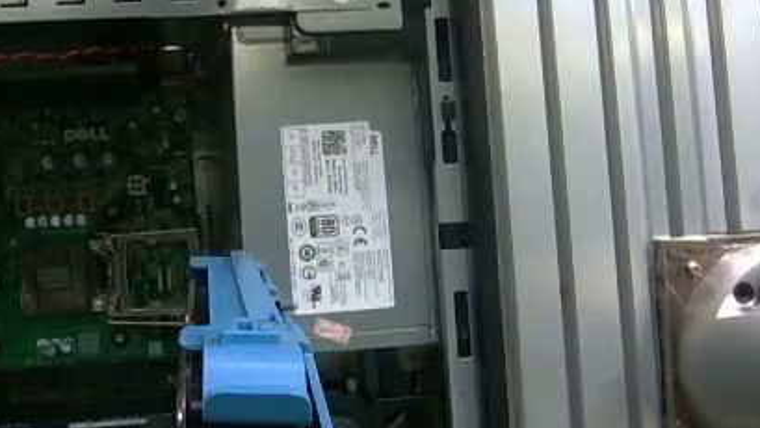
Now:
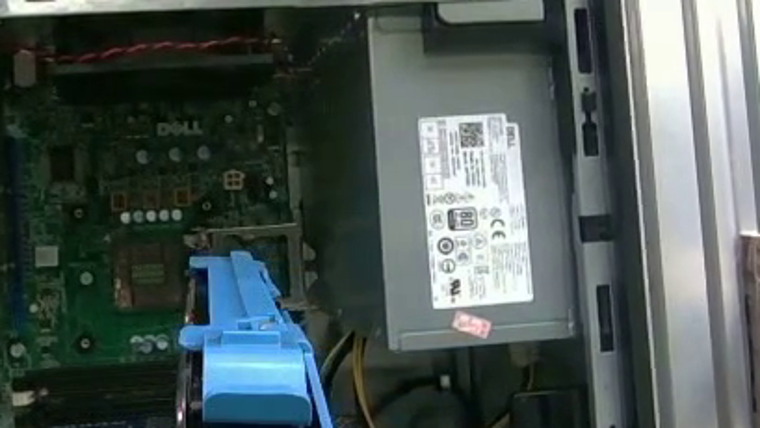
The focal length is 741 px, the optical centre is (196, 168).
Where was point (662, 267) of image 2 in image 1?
[574, 271]
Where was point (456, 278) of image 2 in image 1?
[317, 284]
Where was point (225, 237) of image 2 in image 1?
[129, 242]
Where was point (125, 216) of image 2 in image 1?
[30, 221]
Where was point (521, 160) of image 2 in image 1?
[384, 168]
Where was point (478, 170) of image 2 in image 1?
[340, 177]
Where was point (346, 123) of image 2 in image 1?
[224, 131]
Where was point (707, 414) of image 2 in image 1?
[617, 417]
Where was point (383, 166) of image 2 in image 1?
[245, 174]
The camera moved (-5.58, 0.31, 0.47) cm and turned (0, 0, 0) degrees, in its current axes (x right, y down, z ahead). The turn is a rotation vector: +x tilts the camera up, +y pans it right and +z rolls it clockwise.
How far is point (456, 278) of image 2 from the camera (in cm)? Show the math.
In image 1: (317, 284)
Lens distortion: small
Corrected for the turn = (317, 284) rotated by (0, 0, 0) degrees = (317, 284)
Shift in x = 317 - 456 = -139 px
Pixels from centre = 317 - 196 = 121 px
Depth = (focal length * move right - pixels from centre * move ahead) / shift = (741 * (-5.58) - 121 * 0.47) / (-139) = (-4134.78 - 56.87) / (-139) = -4191.65 / (-139) = 30.2 cm
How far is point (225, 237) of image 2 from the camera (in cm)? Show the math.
In image 1: (129, 242)
Lens distortion: small
Corrected for the turn = (129, 242) rotated by (0, 0, 0) degrees = (129, 242)
Shift in x = 129 - 225 = -96 px
Pixels from centre = 129 - 196 = -67 px
Depth = (focal length * move right - pixels from centre * move ahead) / shift = (741 * (-5.58) - (-67) * 0.47) / (-96) = (-4134.78 - (-31.49)) / (-96) = -4103.29 / (-96) = 42.7 cm
